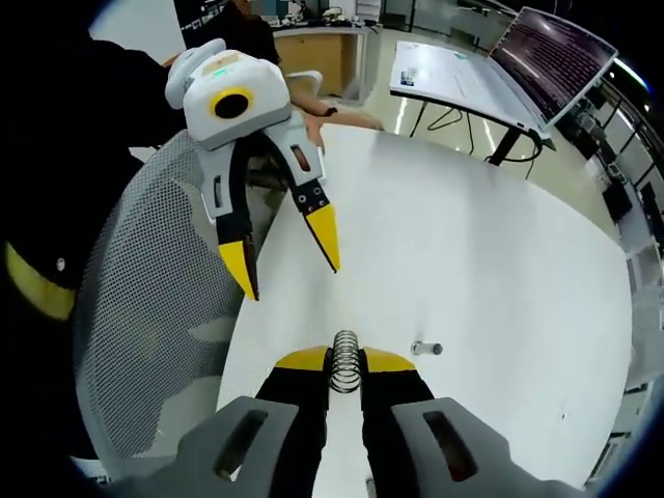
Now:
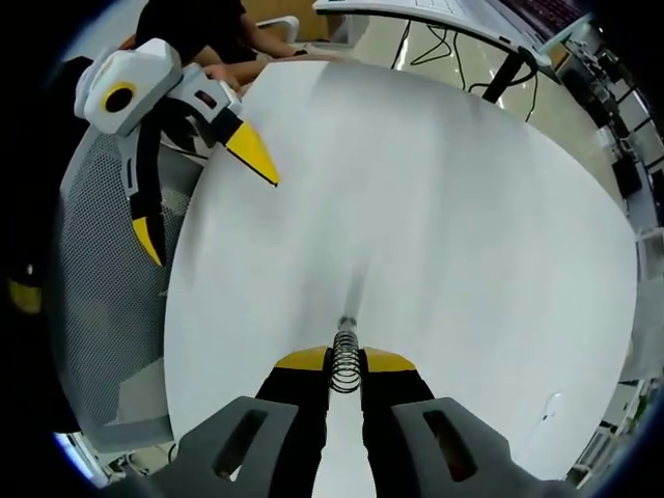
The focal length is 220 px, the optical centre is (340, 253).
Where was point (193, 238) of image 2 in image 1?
[271, 274]
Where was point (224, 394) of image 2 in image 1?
hidden
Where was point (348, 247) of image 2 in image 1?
[414, 286]
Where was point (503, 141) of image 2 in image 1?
[511, 199]
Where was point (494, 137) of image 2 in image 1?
[504, 197]
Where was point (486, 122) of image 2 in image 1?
[499, 186]
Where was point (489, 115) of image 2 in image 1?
[501, 181]
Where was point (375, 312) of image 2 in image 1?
[436, 334]
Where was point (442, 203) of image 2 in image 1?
[474, 252]
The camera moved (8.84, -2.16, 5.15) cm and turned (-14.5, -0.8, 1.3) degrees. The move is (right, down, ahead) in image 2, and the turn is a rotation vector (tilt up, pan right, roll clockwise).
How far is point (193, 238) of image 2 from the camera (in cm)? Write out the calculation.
Match in image 1: (271, 274)
Lens distortion: too large to triangulate
Depth ≈ 21.5 cm
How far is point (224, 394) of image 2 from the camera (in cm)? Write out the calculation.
Match in image 1: hidden, so can't triangulate
Depth ≈ 18.7 cm
